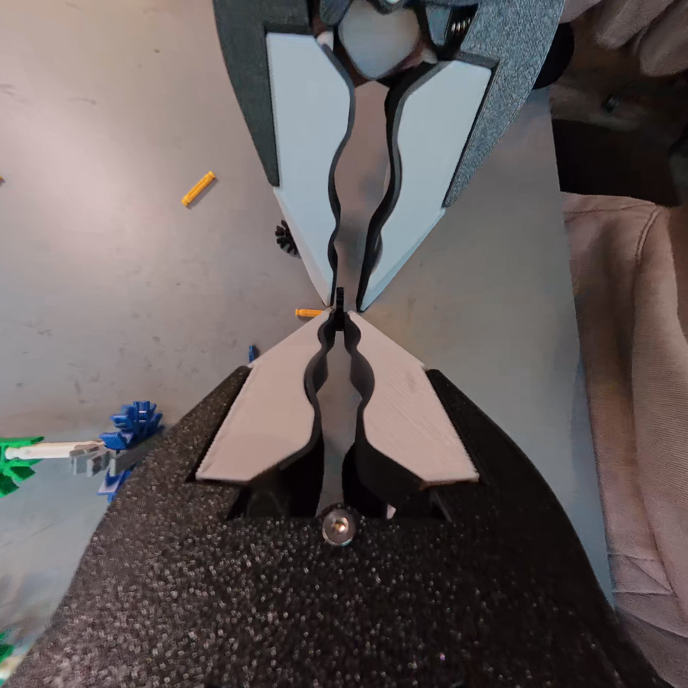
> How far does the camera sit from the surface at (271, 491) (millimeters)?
Roughly 64 mm.
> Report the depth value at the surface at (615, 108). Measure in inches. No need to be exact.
Its depth is about 52 in.
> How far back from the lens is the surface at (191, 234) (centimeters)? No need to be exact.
I'd estimate 16 cm.
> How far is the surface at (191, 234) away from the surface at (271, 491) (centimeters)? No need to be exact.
approx 15 cm
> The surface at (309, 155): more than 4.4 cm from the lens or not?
yes
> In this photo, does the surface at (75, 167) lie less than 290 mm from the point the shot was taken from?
yes
